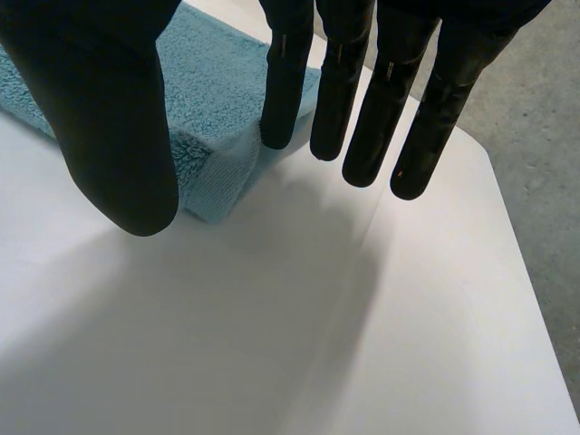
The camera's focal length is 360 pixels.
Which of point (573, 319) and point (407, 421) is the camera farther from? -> point (573, 319)
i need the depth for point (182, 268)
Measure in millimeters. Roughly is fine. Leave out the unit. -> 119
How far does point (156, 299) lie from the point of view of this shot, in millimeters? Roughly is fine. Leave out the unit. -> 109
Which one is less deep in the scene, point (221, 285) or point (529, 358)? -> point (221, 285)
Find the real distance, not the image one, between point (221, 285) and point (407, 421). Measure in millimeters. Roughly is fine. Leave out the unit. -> 83
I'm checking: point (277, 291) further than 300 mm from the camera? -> No
